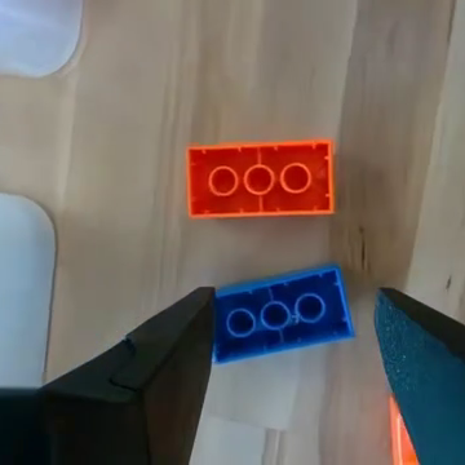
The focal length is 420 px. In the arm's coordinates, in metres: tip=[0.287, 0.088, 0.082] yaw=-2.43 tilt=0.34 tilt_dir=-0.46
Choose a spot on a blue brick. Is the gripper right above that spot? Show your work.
Blue brick: pixel (280, 314)
Where the gripper would land: (311, 273)
Offset right in the picture ~ -0.014 m
Offset up in the picture ~ -0.019 m
Picture right, in the arm's axes = (cos(yaw), sin(yaw)) = (cos(-2.43), sin(-2.43)) = (-0.757, -0.653)
Picture up, in the arm's axes = (-sin(yaw), cos(yaw)) = (0.653, -0.757)
Move = offset right * picture right + offset up * picture up = -0.014 * (-0.757, -0.653) + (-0.019) * (0.653, -0.757) = (-0.002, 0.024) m
Target = tip + move = (0.287, 0.088) + (-0.002, 0.024) = (0.285, 0.112) m
Length of the move = sqrt((-0.002)**2 + 0.024**2) = 0.024 m
Lined up (within 0.02 m)? 0.024 >= 0.02, so no
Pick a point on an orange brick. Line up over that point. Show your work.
Orange brick: pixel (260, 180)
Where the gripper would land: (311, 273)
Offset right in the picture ~ -0.022 m
Offset up in the picture ~ 0.042 m
Picture right, in the arm's axes = (cos(yaw), sin(yaw)) = (cos(-2.43), sin(-2.43)) = (-0.757, -0.653)
Picture up, in the arm's axes = (-sin(yaw), cos(yaw)) = (0.653, -0.757)
Move = offset right * picture right + offset up * picture up = -0.022 * (-0.757, -0.653) + 0.042 * (0.653, -0.757) = (0.044, -0.017) m
Target = tip + move = (0.287, 0.088) + (0.044, -0.017) = (0.331, 0.071) m
Length of the move = sqrt(0.044**2 + (-0.017)**2) = 0.047 m
Lined up already (within 0.02 m)? 0.047 >= 0.02, so no
